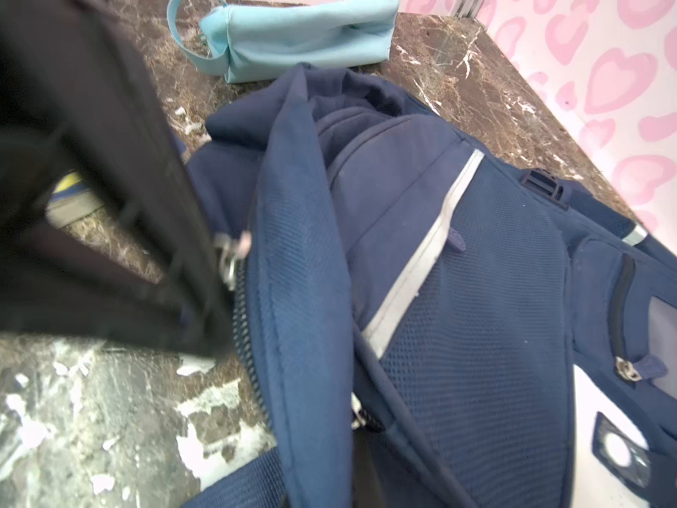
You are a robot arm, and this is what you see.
1. closer to camera: the point at (168, 490) or the light-blue pencil pouch at pixel (299, 39)?
The point at (168, 490)
2. Is the point at (273, 54) farther from the camera than the point at (606, 162)? Write 1 for yes and 0 for no.
0
3. What's the camera's distance to the point at (100, 325)? Answer in mm.
Approximately 66 millimeters
4. What's the distance from my viewpoint to the point at (527, 19)? Answer in mm.
Approximately 472 millimeters
5. Is the camera closer to the point at (153, 451) than to the point at (613, 389)? Write 1 for yes and 0 for no.
1
6. If you stretched a string from the point at (613, 389) straight to the point at (606, 162), how long would it be? Answer in mm.
Approximately 365 millimeters
